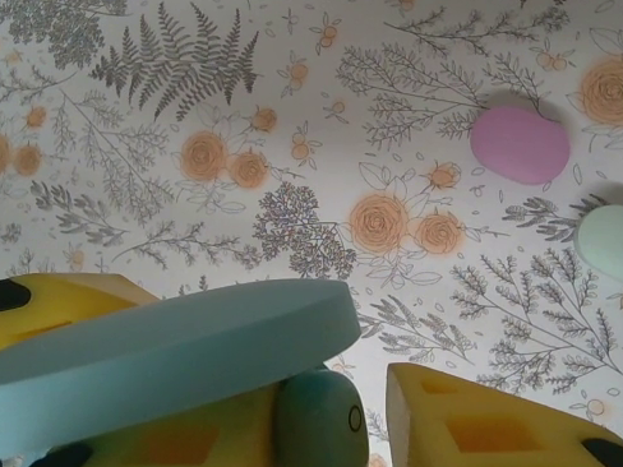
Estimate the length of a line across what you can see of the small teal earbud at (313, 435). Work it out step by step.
Real size: about 1.5 cm
Opposite edges: (275, 435), (367, 435)
Size in the image = 367 - 275 = 92 px
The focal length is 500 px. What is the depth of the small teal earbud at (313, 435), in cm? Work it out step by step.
Depth = focal length * real size / size in the image = 500 * 1.5 / 92 = 8.2 cm
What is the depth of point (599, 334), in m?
0.301
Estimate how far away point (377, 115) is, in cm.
35.5
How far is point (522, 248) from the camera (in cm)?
31.8
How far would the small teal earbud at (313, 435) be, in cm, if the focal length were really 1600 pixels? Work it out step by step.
Depth = focal length * real size / size in the image = 1600 * 1.5 / 92 = 26.1 cm
